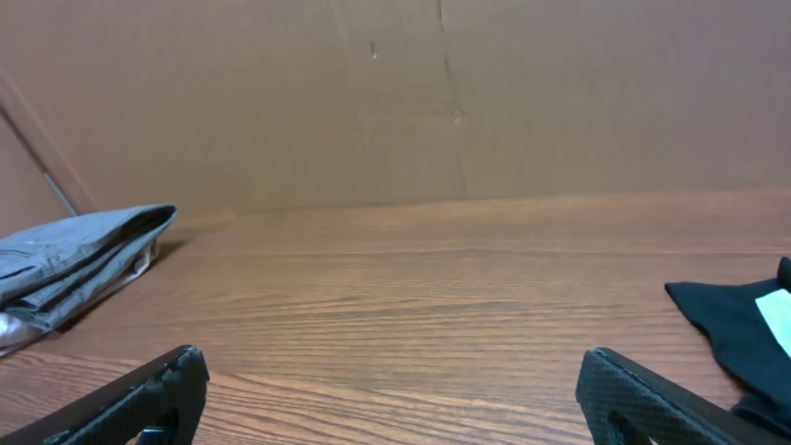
Q1. Estimate how far the black garment at pixel [718, 308] sits to the left or right of the gripper tips. (in mm) A rough figure will do. Digits only. Count right as positive.
A1. 269

Q2. How far is it, along the gripper's heading, from the fingertips to the black garment at pixel [718, 308]? (in mm) A rough figure will do. Digits only.
A2. 199

